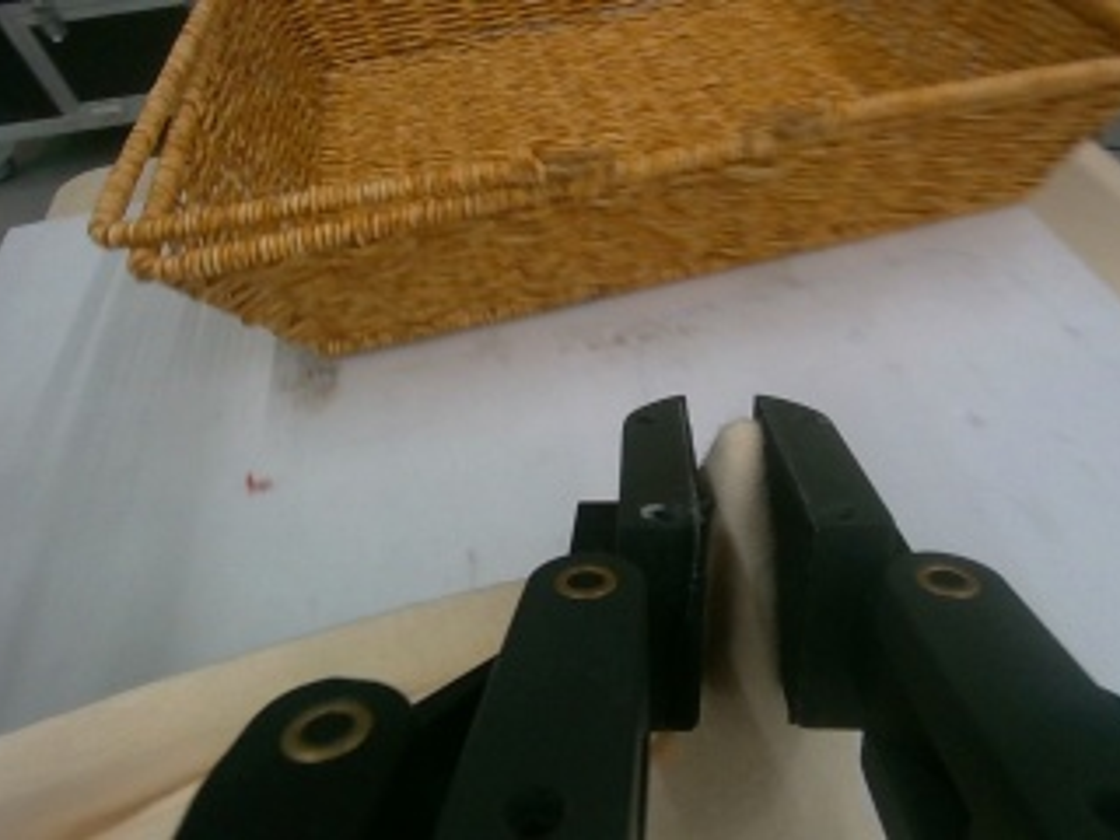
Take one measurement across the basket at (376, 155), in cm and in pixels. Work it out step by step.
Actual size ≈ 37.5 cm
Edge pixels: (110, 176), (1041, 176)
Apparent size = 1041 - 110 = 931 px
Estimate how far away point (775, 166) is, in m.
0.285
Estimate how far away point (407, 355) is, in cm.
32.3
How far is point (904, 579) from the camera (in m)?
0.070
